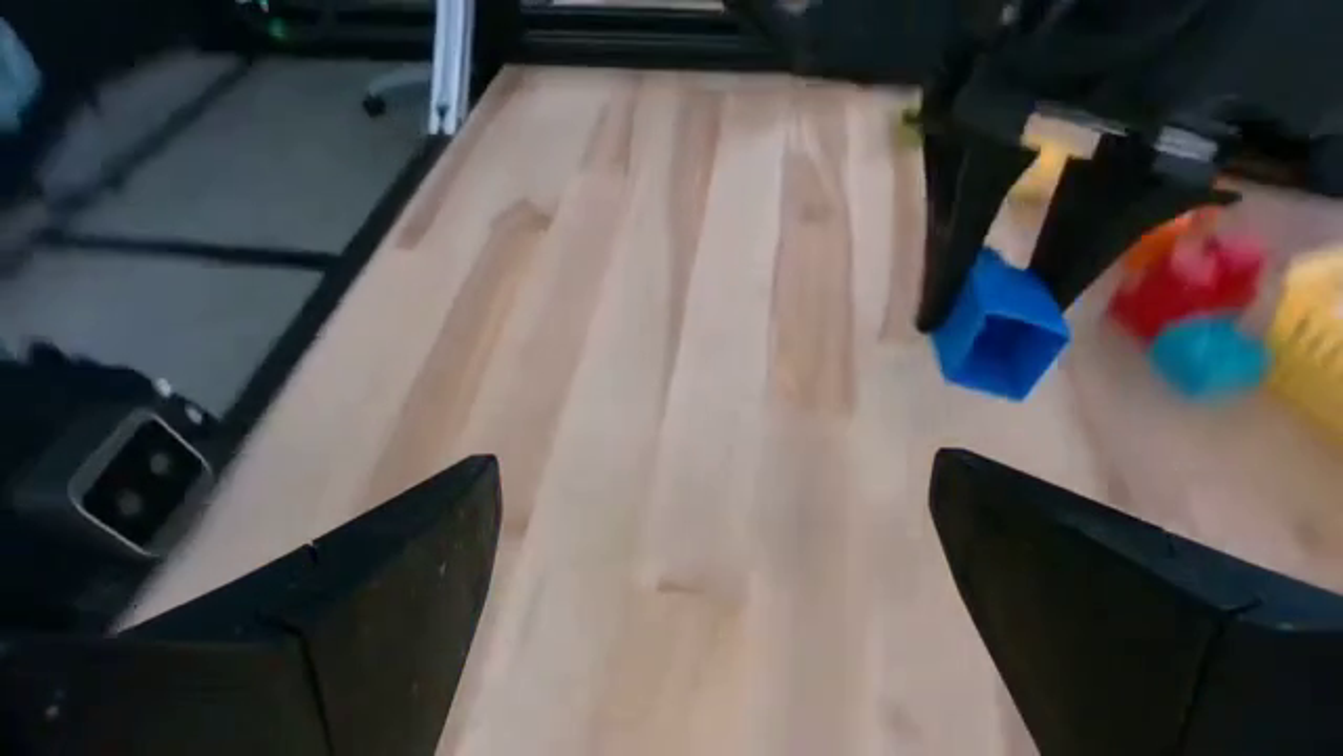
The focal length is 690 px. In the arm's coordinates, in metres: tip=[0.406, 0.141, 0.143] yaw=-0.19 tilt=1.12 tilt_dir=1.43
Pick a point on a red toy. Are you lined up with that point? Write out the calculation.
Red toy: at (1186, 284)
Spot straight below the gripper: below the picture
Offset right in the picture ≈ 0.215 m
Offset up in the picture ≈ 0.183 m
Picture right, in the arm's axes = (cos(yaw), sin(yaw)) = (cos(-0.19), sin(-0.19)) = (0.982, -0.189)
Picture up, in the arm's axes = (-sin(yaw), cos(yaw)) = (0.189, 0.982)
Move = offset right * picture right + offset up * picture up = 0.215 * (0.982, -0.189) + 0.183 * (0.189, 0.982) = (0.246, 0.139) m
Target = tip + move = (0.406, 0.141) + (0.246, 0.139) = (0.652, 0.280) m
Length of the move = sqrt(0.246^2 + 0.139^2) = 0.283 m
Lined up (within 0.02 m)? 0.283 >= 0.02, so no
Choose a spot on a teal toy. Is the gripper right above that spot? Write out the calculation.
Teal toy: at (1213, 360)
Spot straight below the gripper: below the picture
Offset right in the picture ≈ 0.216 m
Offset up in the picture ≈ 0.148 m
Picture right, in the arm's axes = (cos(yaw), sin(yaw)) = (cos(-0.19), sin(-0.19)) = (0.982, -0.189)
Picture up, in the arm's axes = (-sin(yaw), cos(yaw)) = (0.189, 0.982)
Move = offset right * picture right + offset up * picture up = 0.216 * (0.982, -0.189) + 0.148 * (0.189, 0.982) = (0.240, 0.105) m
Target = tip + move = (0.406, 0.141) + (0.240, 0.105) = (0.646, 0.246) m
Length of the move = sqrt(0.240^2 + 0.105^2) = 0.262 m
Lined up (within 0.02 m)? 0.262 >= 0.02, so no
